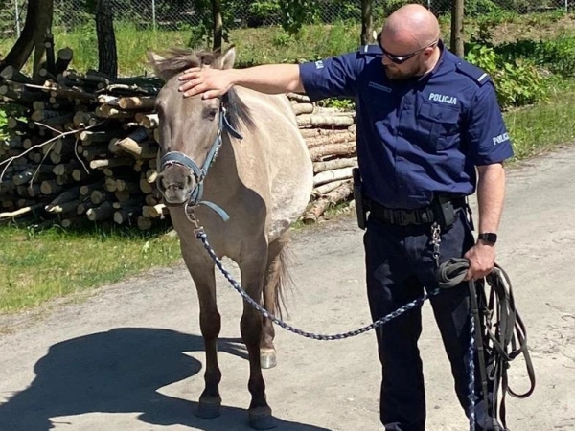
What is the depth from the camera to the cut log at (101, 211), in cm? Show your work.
Edges: (87, 218), (113, 207)
True span across the view ≈ 28.0 cm
Span in pixels = sqrt((113 - 87)^2 + (218 - 207)^2) = 28 px
Focal length ≈ 950 px
Depth = focal length * true span / span in pixels = 950 * 28.0 / 28 = 950.0 cm
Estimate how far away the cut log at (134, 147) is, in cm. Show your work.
Edges: (115, 144), (157, 151)
True span across the view ≈ 40.0 cm
Span in pixels = sqrt((157 - 115)^2 + (151 - 144)^2) = 43 px
Depth = focal length * true span / span in pixels = 950 * 40.0 / 43 = 883.7 cm
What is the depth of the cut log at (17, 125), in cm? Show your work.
Edges: (6, 123), (29, 127)
True span across the view ≈ 25.2 cm
Span in pixels = sqrt((29 - 6)^2 + (127 - 123)^2) = 23 px
Depth = focal length * true span / span in pixels = 950 * 25.2 / 23 = 1040.9 cm
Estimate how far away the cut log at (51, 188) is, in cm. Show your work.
Edges: (40, 189), (62, 186)
True span across the view ≈ 24.1 cm
Span in pixels = sqrt((62 - 40)^2 + (189 - 186)^2) = 22 px
Depth = focal length * true span / span in pixels = 950 * 24.1 / 22 = 1040.7 cm
